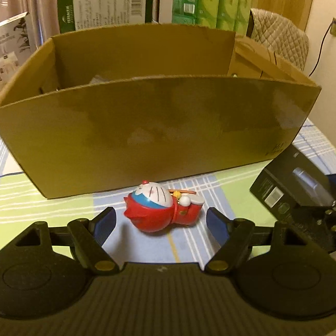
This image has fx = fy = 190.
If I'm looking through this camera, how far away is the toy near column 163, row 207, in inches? I'd estimate 6.1 in.
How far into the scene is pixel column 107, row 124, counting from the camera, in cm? 13.3 cm from the camera.
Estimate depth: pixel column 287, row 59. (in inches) I'd say 24.4 in.
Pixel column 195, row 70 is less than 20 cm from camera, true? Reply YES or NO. NO
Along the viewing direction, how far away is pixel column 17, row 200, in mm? It's 181 mm away.
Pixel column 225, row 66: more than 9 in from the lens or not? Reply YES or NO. YES
